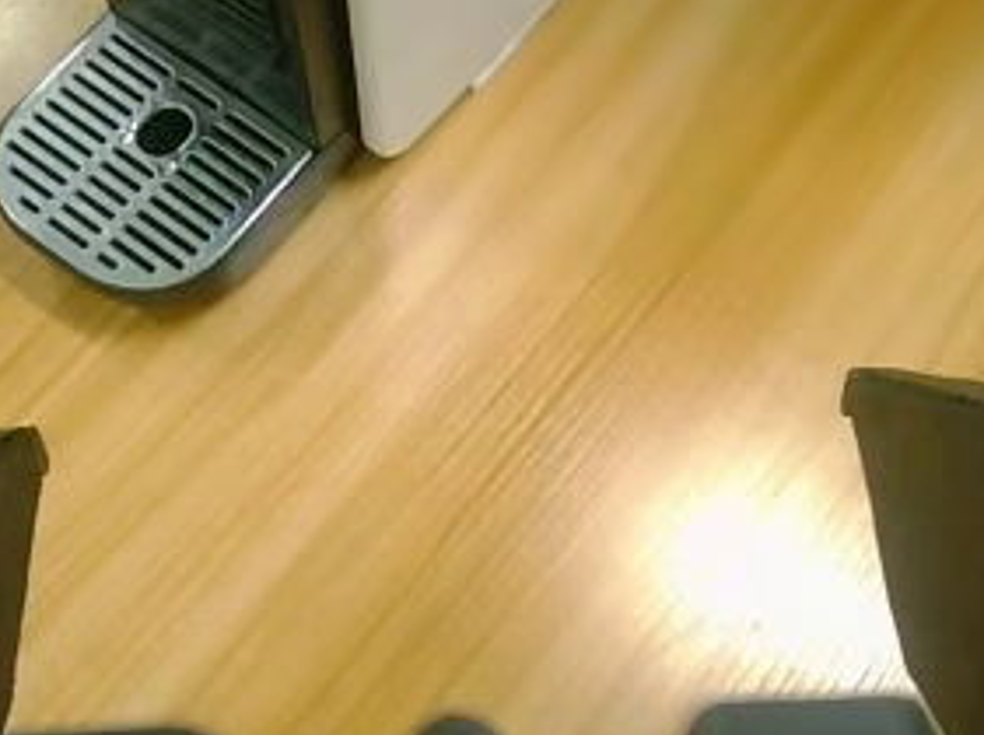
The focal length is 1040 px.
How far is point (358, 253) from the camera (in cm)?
33.7
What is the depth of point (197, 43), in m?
0.313
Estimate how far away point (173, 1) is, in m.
0.300
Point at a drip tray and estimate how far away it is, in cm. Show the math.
Position in the image: (134, 169)
Endpoints: (23, 103), (270, 242)
Apparent span = √((270 - 23)² + (242 - 103)²) = 283 px
Real span ≈ 8.8 cm
Depth = focal length · real span / apparent span = 1040 · 8.8 / 283 = 32.3 cm
